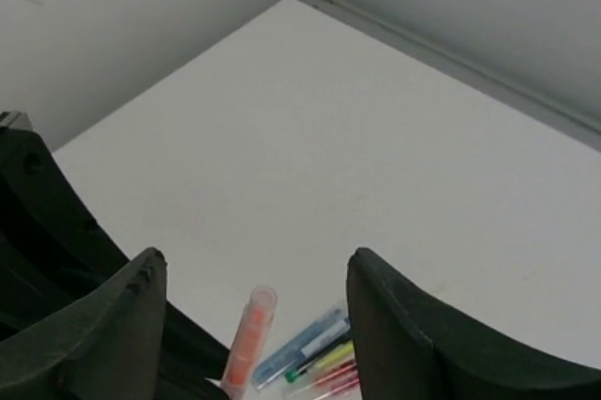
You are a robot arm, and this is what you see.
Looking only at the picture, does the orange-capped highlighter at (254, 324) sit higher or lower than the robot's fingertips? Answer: Lower
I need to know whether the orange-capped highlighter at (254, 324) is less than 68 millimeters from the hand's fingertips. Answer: Yes
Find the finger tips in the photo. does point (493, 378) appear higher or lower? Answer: Lower
